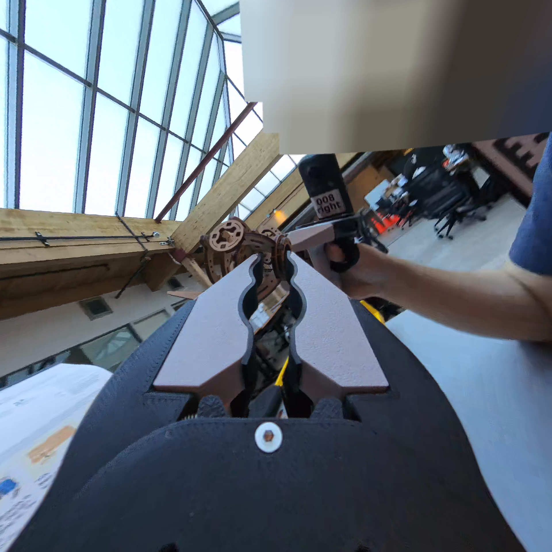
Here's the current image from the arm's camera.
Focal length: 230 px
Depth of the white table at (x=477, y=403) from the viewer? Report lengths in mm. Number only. 318
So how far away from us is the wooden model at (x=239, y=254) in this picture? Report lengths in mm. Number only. 141
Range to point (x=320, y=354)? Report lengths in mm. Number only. 73
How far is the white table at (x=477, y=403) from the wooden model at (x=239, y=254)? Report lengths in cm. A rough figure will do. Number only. 40
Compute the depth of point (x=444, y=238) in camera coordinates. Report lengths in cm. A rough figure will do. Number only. 337
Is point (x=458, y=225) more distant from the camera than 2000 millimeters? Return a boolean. true
